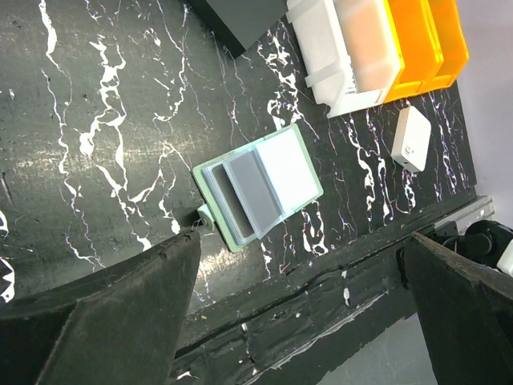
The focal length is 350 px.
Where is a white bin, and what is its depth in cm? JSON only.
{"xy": [356, 22], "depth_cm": 51.9}
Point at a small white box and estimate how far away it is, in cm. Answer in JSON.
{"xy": [413, 132], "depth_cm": 60.8}
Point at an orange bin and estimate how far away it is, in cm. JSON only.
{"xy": [429, 32], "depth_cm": 56.8}
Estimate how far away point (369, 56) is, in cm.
52.2
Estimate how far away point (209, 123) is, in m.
0.39
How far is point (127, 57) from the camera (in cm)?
33.8
